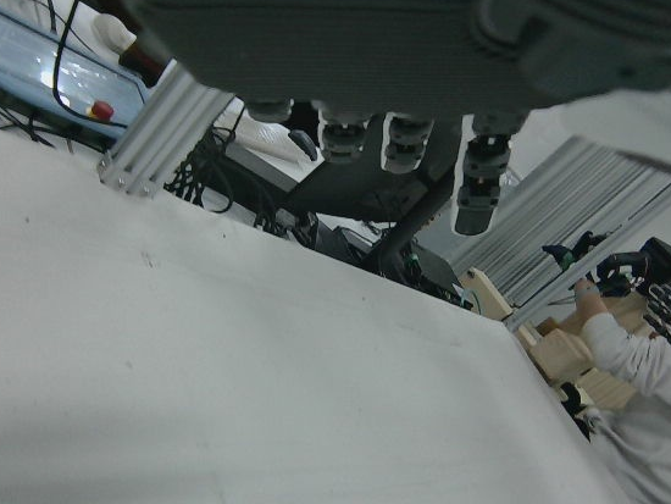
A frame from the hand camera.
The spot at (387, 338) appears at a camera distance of 0.825 m.
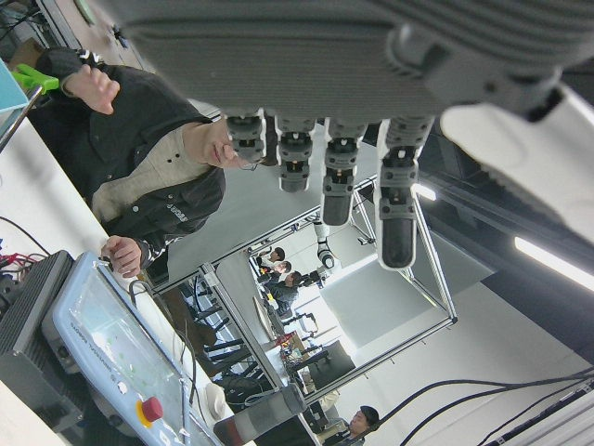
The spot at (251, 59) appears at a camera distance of 0.078 m.
